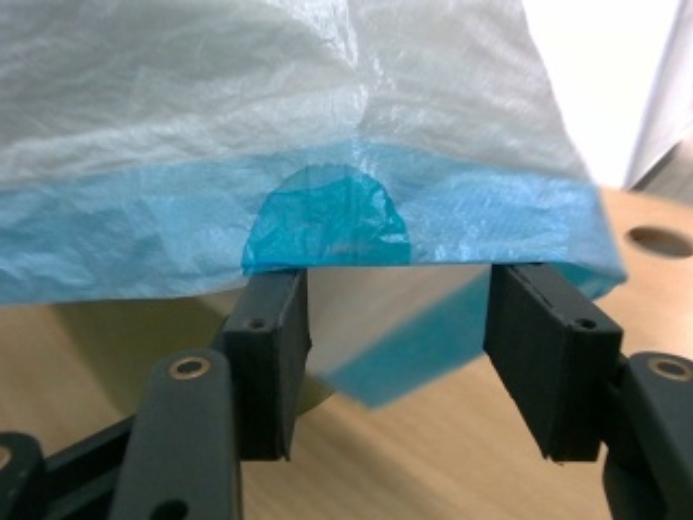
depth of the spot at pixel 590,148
approximately 163.4 centimetres

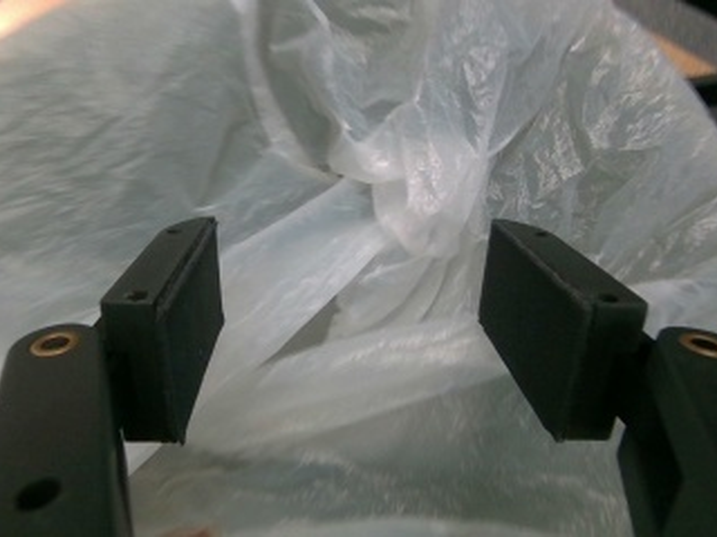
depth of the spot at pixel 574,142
approximately 13.3 centimetres

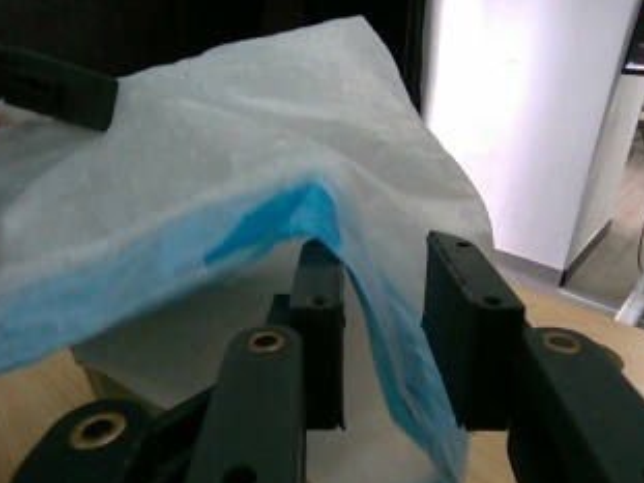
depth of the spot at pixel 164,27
approximately 125.4 centimetres

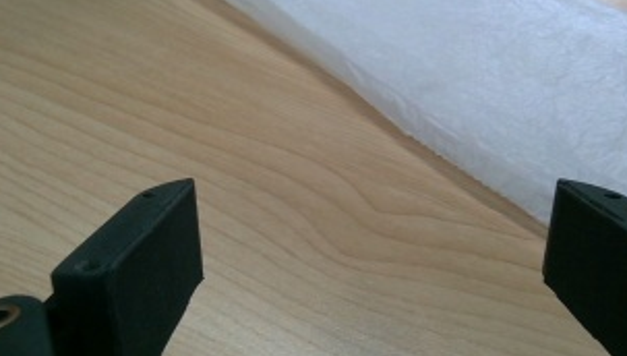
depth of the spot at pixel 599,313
approximately 8.1 centimetres

